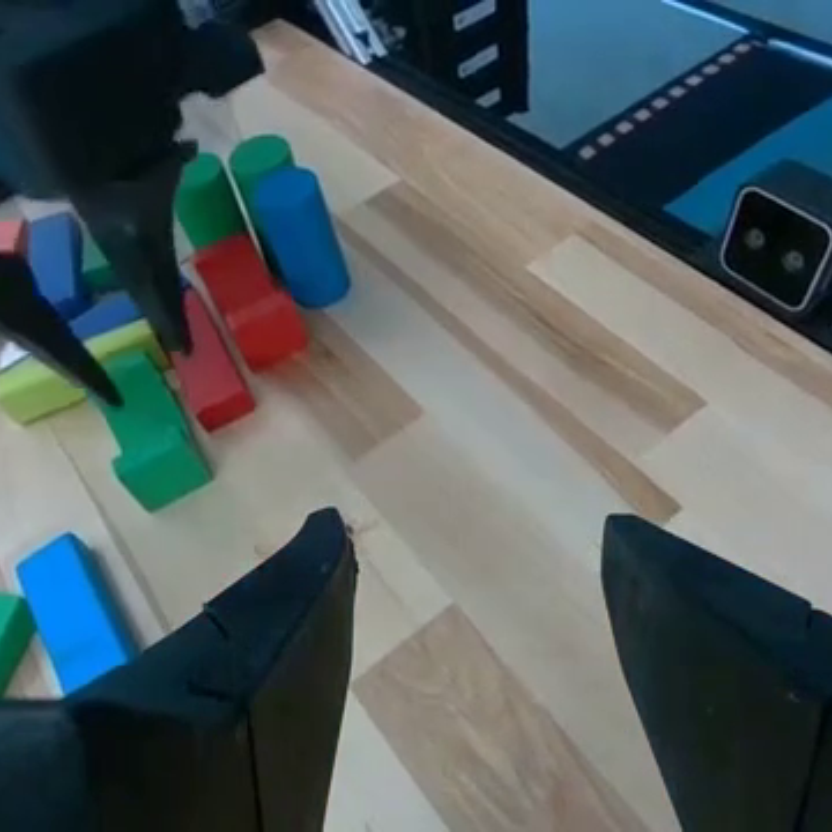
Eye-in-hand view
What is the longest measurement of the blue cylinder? 0.06 meters
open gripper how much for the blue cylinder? 0.03 meters
